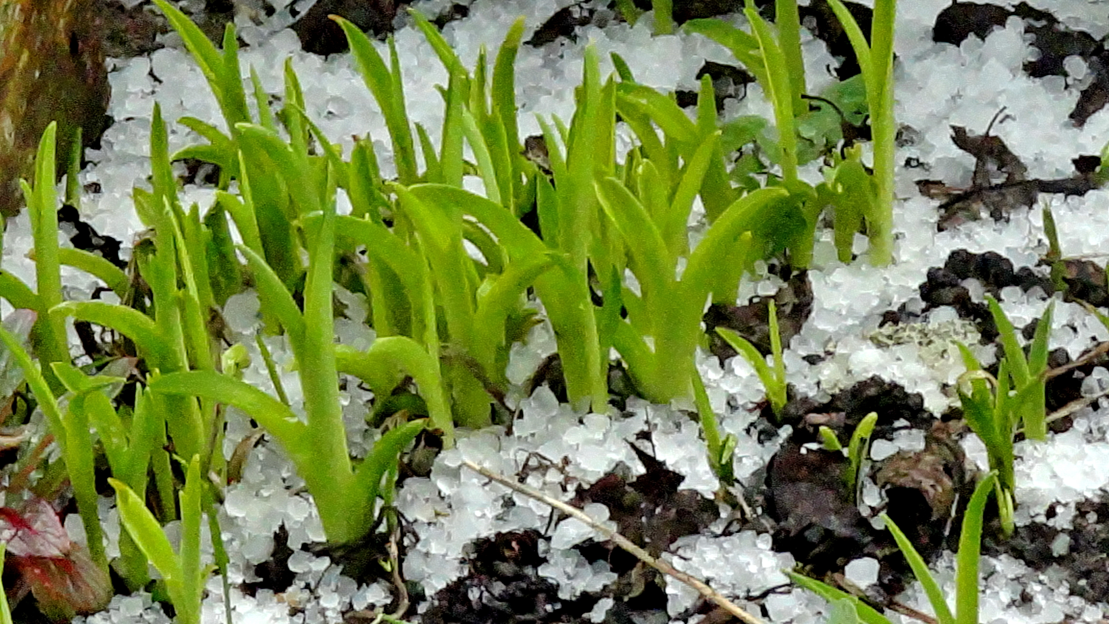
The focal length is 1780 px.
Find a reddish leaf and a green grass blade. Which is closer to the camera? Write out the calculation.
Reddish leaf: pixel (66, 583), depth ≈ 60.1 cm
Green grass blade: pixel (385, 99), depth ≈ 71.2 cm
Compare the depths: 60.1 < 71.2
Closer to the camera: reddish leaf
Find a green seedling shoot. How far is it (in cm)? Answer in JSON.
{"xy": [1027, 369], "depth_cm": 63.1}
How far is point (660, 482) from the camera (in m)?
0.65
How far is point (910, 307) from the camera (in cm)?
73.3
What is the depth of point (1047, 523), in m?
0.63
